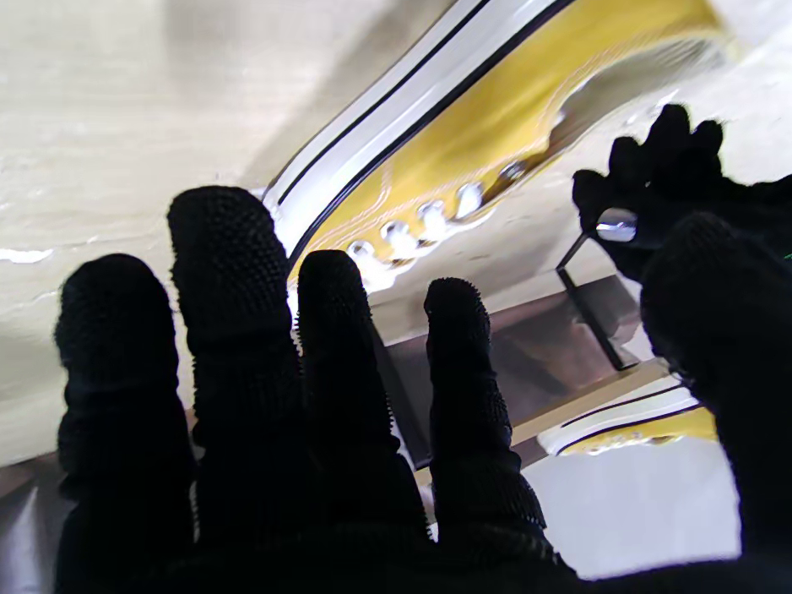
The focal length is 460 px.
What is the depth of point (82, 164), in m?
0.166
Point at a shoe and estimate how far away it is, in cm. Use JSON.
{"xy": [537, 56], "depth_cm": 15.3}
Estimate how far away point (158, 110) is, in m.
0.159
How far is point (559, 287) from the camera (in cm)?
72.0
